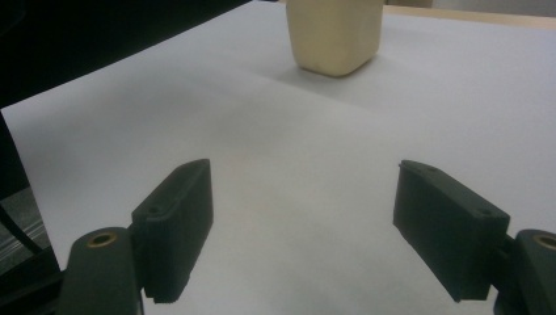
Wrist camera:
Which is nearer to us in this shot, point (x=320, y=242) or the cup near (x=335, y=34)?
Point (x=320, y=242).
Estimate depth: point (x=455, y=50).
0.323 meters.
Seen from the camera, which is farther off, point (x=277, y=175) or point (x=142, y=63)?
Point (x=142, y=63).
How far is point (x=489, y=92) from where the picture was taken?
0.258 meters.
